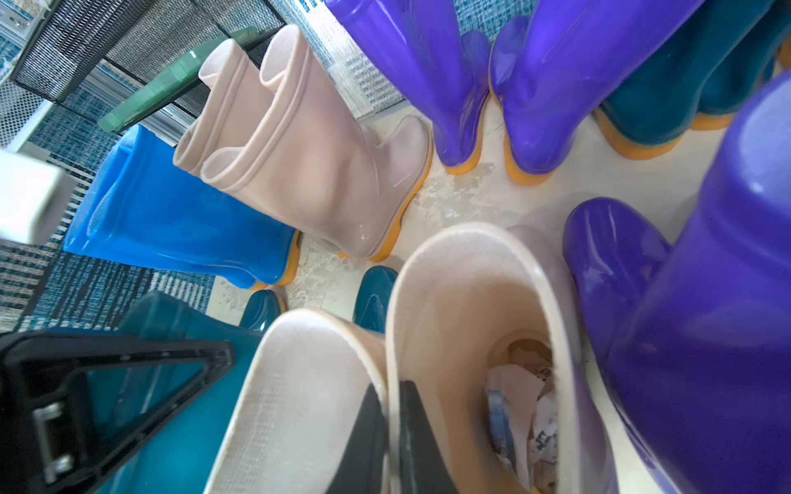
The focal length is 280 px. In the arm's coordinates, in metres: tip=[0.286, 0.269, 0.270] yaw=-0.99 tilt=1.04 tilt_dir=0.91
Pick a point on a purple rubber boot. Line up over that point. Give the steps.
Purple rubber boot: at (432, 62)
Going straight down, the gripper lands at: (511, 405)
Error right in the image ≈ 0.005 m (measured in the arm's xy plane; from this camera angle, the point appears left of the landing spot)
Error up in the image ≈ 0.288 m
Image right, in the arm's axes = (cos(yaw), sin(yaw)) = (cos(-0.99), sin(-0.99)) = (0.549, -0.836)
Image up, in the arm's axes = (-sin(yaw), cos(yaw)) = (0.836, 0.549)
Move = error right × image right + error up × image up = 0.005 × (0.549, -0.836) + 0.288 × (0.836, 0.549) = (0.244, 0.154) m
Target = tip + move = (0.286, 0.269) + (0.244, 0.154) = (0.530, 0.423) m
Distance to move = √(0.244² + 0.154²) = 0.289 m
Lined up before the move (within 0.02 m)? 0.289 ≥ 0.02, so no
